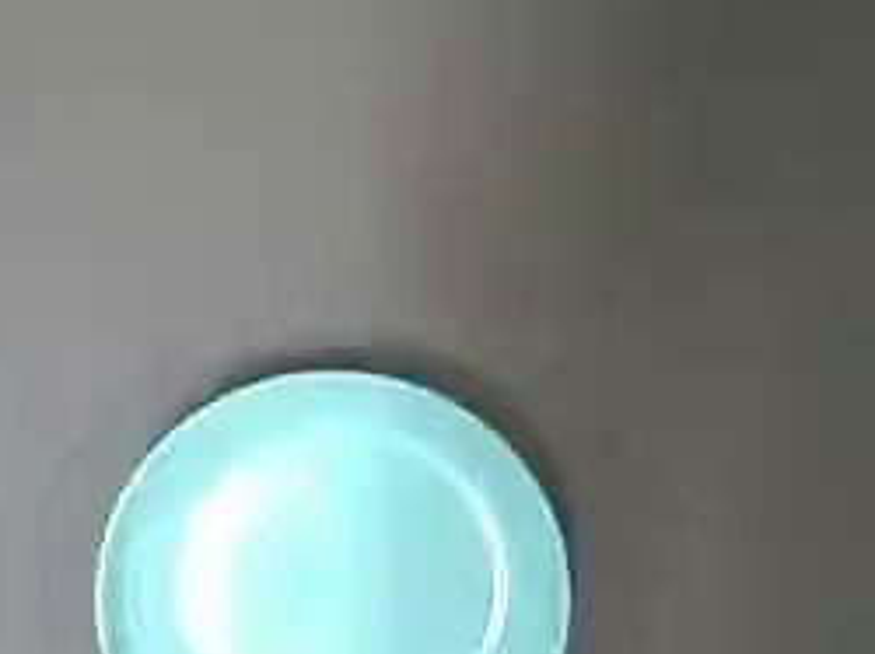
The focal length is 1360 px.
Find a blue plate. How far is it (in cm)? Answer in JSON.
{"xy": [334, 568], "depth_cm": 59.6}
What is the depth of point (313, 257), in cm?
58.8
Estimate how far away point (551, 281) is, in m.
0.585
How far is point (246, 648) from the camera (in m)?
0.600
